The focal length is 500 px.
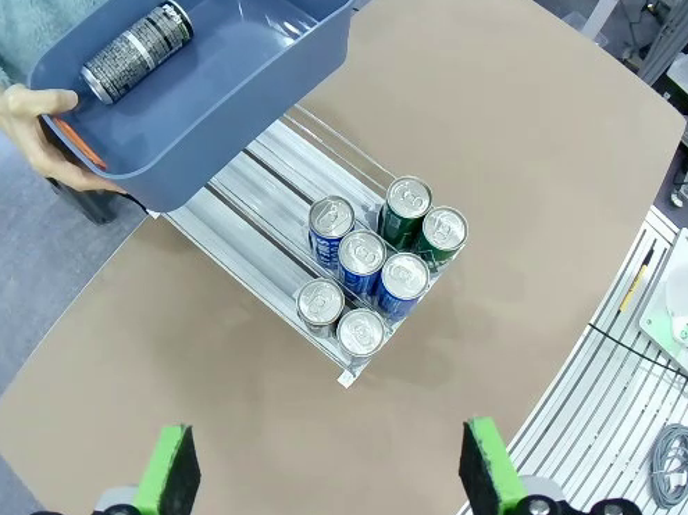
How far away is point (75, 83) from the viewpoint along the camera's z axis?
16.93 inches

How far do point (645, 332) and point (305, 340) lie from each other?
61.4 cm

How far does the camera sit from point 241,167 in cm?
70.7

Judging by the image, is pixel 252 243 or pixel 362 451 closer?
pixel 362 451

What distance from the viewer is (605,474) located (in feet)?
2.39

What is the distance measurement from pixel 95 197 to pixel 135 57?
123.5 cm

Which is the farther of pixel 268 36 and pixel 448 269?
pixel 448 269

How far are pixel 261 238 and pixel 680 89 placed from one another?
1.83 m

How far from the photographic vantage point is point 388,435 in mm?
617

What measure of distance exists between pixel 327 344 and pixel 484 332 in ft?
0.70

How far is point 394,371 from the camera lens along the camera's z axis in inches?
25.19

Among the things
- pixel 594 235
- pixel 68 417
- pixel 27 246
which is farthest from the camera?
pixel 27 246

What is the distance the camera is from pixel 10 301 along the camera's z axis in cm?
151.9

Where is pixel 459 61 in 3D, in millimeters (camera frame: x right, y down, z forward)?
(193, -327, 778)

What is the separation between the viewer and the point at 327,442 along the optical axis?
0.61m

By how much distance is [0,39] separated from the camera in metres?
0.48

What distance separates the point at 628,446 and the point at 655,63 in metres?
1.45

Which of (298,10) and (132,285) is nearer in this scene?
(298,10)

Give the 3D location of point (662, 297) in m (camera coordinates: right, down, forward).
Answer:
(0.597, 0.070, 0.805)

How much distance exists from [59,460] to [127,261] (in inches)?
12.12

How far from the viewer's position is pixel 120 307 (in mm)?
653

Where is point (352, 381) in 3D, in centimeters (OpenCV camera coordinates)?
(1.1, 16.0, 63.4)

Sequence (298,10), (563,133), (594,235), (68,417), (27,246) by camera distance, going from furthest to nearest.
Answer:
1. (27,246)
2. (563,133)
3. (594,235)
4. (68,417)
5. (298,10)
